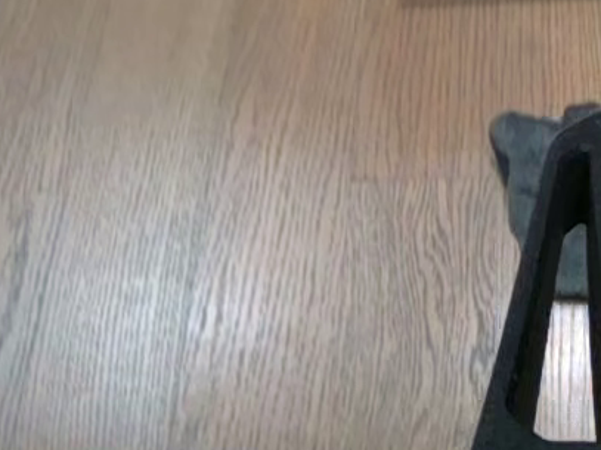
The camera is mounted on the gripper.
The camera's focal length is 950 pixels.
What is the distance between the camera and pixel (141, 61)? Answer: 95.7 cm
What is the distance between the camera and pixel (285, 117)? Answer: 88.9 cm
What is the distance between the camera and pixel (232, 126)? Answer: 89.9 cm
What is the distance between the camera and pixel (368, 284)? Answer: 79.6 cm
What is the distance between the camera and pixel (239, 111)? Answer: 90.5 cm
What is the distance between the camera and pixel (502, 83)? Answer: 84.5 cm
